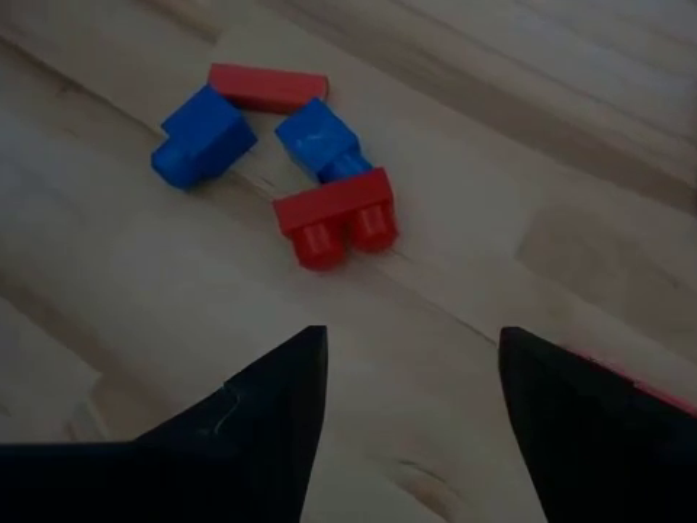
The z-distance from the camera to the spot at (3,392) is 28.8 cm.
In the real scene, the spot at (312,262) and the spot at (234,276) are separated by 5.6 cm, point to point.
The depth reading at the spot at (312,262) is 26.0 cm.
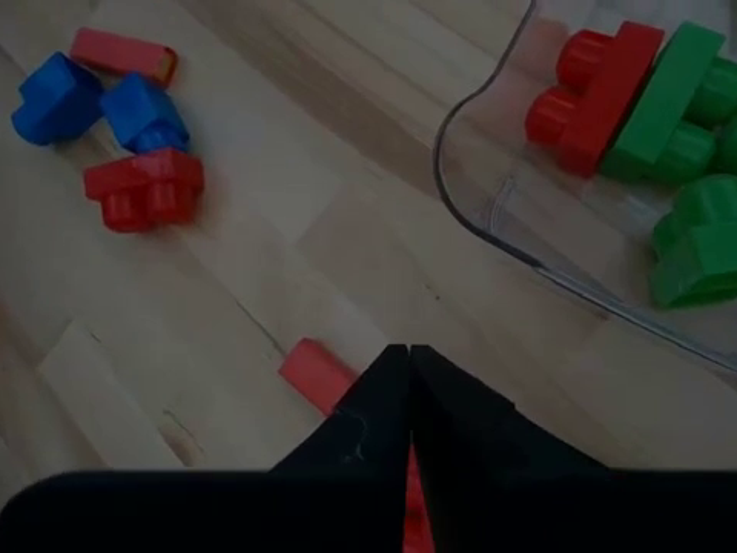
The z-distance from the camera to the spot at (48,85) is 31.7 cm.
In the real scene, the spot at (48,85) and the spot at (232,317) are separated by 19.5 cm, point to point.
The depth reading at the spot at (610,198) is 25.1 cm.
